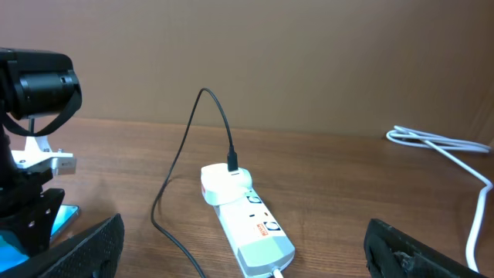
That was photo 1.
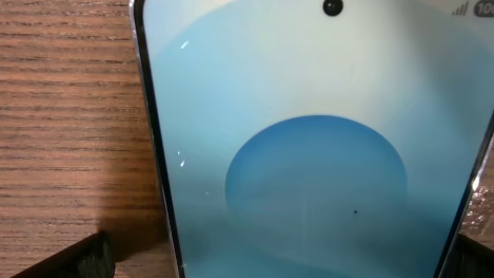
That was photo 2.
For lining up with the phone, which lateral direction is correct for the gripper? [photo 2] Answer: Right.
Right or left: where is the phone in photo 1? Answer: Left.
